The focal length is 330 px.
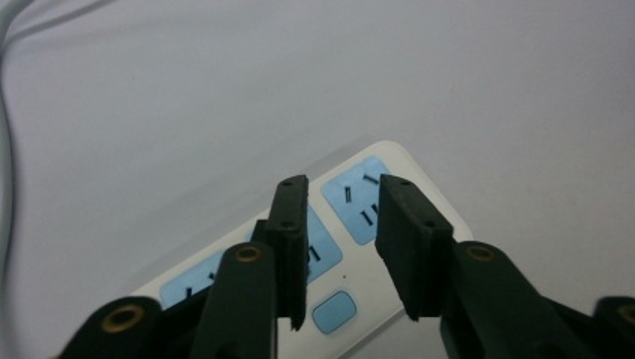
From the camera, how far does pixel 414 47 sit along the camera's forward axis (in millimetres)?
228

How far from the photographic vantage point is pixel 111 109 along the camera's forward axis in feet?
0.668

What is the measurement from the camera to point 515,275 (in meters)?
0.063

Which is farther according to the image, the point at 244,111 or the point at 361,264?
the point at 244,111

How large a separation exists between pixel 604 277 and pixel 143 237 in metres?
0.253

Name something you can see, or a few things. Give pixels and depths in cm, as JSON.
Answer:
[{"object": "small blue button", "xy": [334, 311], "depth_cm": 13.9}]

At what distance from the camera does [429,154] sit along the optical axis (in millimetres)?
199

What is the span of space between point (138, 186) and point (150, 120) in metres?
0.044

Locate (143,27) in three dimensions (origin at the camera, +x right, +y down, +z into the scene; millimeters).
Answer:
(-123, -108, 227)

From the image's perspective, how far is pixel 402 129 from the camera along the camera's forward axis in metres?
0.205

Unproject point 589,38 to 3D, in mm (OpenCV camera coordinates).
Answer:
(199, -104, 236)

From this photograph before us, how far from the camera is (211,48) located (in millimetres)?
223

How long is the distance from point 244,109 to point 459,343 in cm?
17.7

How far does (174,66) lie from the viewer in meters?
0.217

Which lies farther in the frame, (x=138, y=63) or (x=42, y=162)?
(x=138, y=63)

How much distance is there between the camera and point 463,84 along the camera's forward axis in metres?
0.218

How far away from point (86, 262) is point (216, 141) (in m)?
0.095
